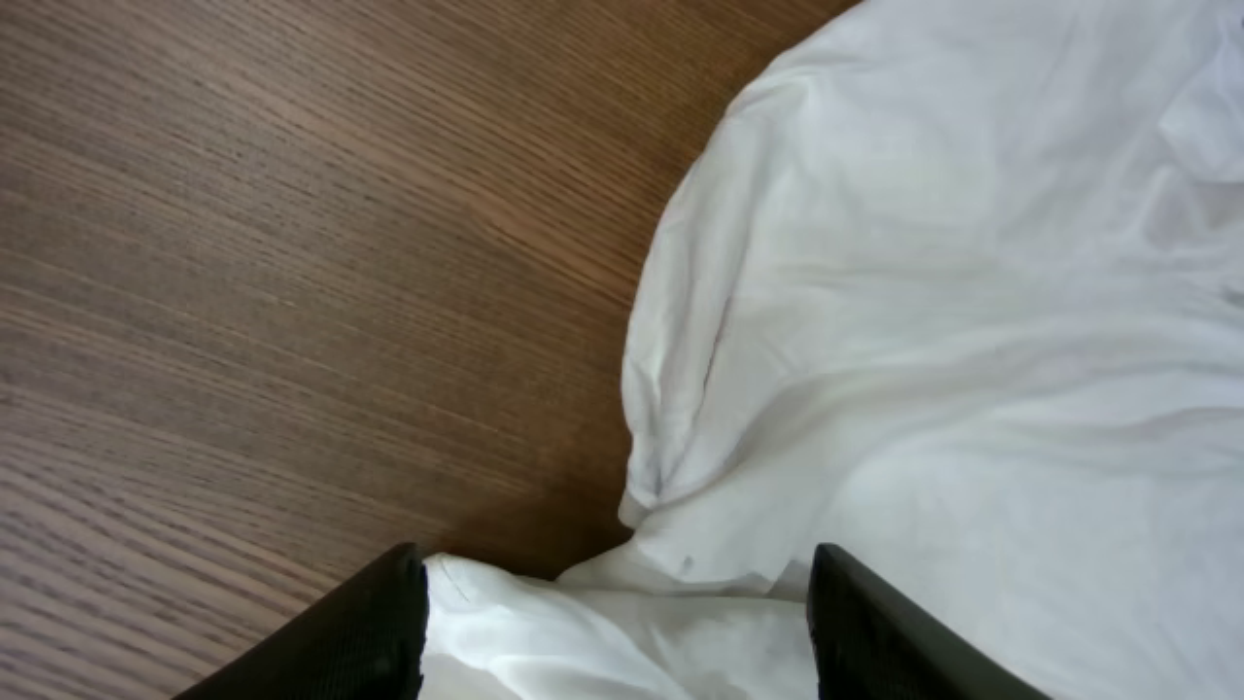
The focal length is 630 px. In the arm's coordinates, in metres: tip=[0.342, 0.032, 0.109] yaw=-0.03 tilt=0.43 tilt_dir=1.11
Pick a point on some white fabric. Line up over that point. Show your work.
White fabric: pixel (935, 368)
Spot straight below the gripper: (552, 424)
Offset right in the image ≈ 0.147 m
Offset up in the image ≈ 0.017 m
Image right, in the arm's axes = (cos(yaw), sin(yaw)) = (cos(-0.03), sin(-0.03)) = (1.000, -0.030)
Image up, in the arm's axes = (-sin(yaw), cos(yaw)) = (0.030, 1.000)
Move = offset right · image right + offset up · image up = 0.147 · (1.000, -0.030) + 0.017 · (0.030, 1.000) = (0.148, 0.013) m
Target = tip + move = (0.342, 0.032) + (0.148, 0.013) = (0.490, 0.045) m
Length of the move = √(0.148² + 0.013²) = 0.149 m
Lined up before moving (within 0.02 m)? 0.149 ≥ 0.02, so no
